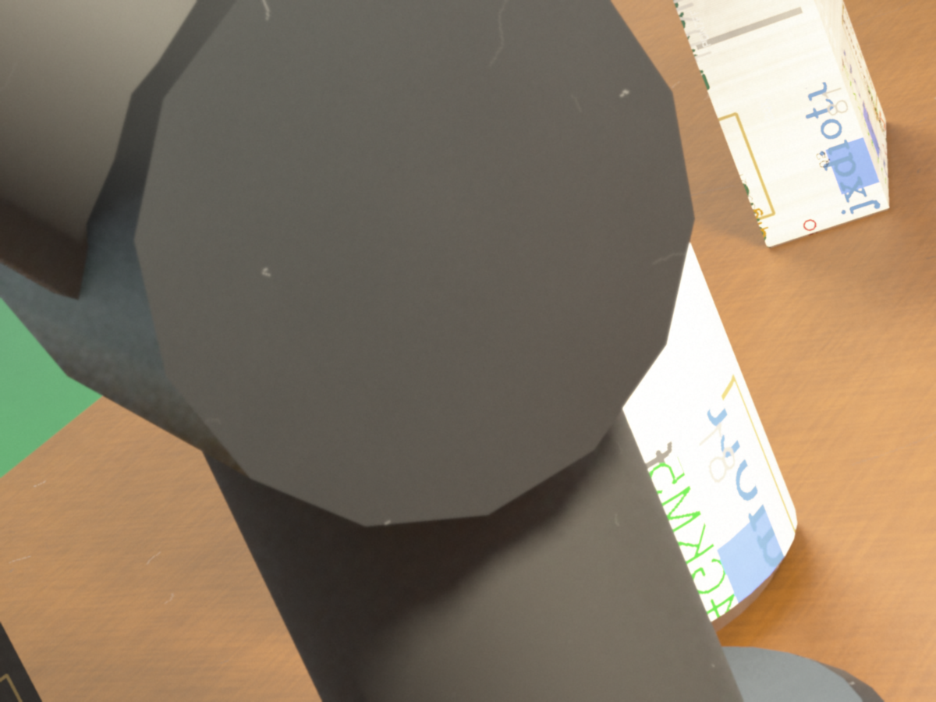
Along the viewing direction, how far away is the spot at pixel (264, 274)?
[a] 31.3 cm
[b] 21.3 cm
-> a
Along the viewing direction, how far away is the spot at pixel (576, 192)?
[a] 33.1 cm
[b] 110.4 cm
[c] 60.4 cm
[d] 18.1 cm
-> a
Along the viewing direction, how far away is the spot at pixel (863, 420)?
[a] 58.3 cm
[b] 124.8 cm
[c] 85.3 cm
[d] 182.6 cm
-> a
Along the viewing direction, how far away is the spot at pixel (643, 659)?
[a] 23.3 cm
[b] 36.3 cm
-> b
Along the viewing direction, how far away is the spot at pixel (746, 12)?
[a] 113.4 cm
[b] 69.1 cm
-> b
